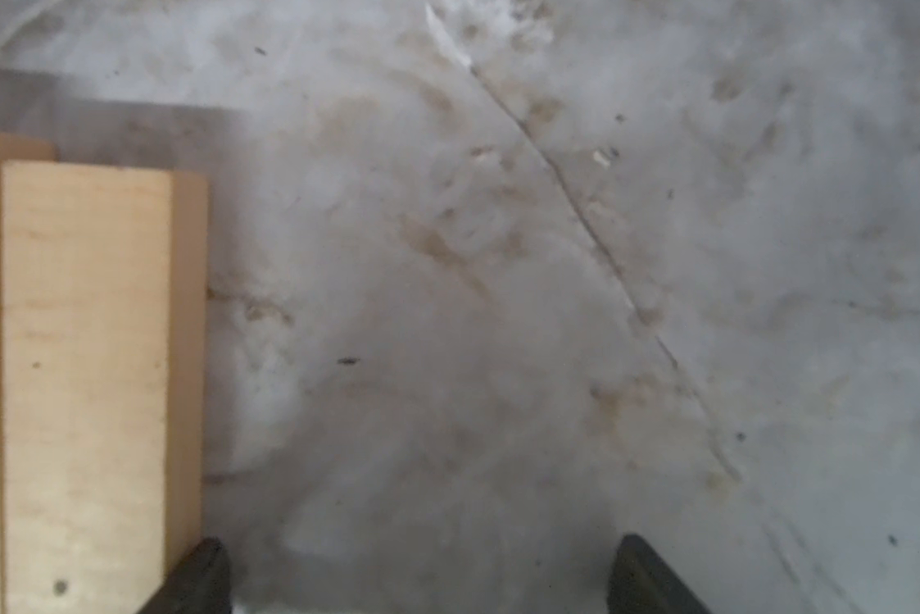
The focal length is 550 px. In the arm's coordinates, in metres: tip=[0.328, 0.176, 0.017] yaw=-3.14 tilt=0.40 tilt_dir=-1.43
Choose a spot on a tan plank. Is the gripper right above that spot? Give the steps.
Tan plank: at (101, 231)
Where the gripper would land: (415, 558)
Error right in the picture: about -0.044 m
Error up in the picture: about 0.055 m
Picture right, in the arm's axes = (cos(yaw), sin(yaw)) = (cos(-3.14), sin(-3.14)) = (-1.000, -0.002)
Picture up, in the arm's axes = (-sin(yaw), cos(yaw)) = (0.002, -1.000)
Move = error right * picture right + error up * picture up = -0.044 * (-1.000, -0.002) + 0.055 * (0.002, -1.000) = (0.044, -0.055) m
New position = tip + move = (0.328, 0.176) + (0.044, -0.055) = (0.372, 0.121) m
Distance to move = sqrt(0.044^2 + (-0.055)^2) = 0.070 m
Lined up (within 0.02 m)? 0.070 >= 0.02, so no
